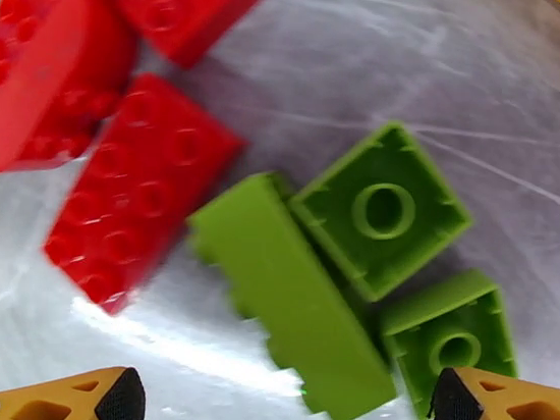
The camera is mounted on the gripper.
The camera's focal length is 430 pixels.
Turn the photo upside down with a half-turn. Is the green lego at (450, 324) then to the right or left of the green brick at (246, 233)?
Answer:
left
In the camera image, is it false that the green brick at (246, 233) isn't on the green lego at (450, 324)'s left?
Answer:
yes
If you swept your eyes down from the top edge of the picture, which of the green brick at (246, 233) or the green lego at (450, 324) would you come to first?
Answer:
the green brick
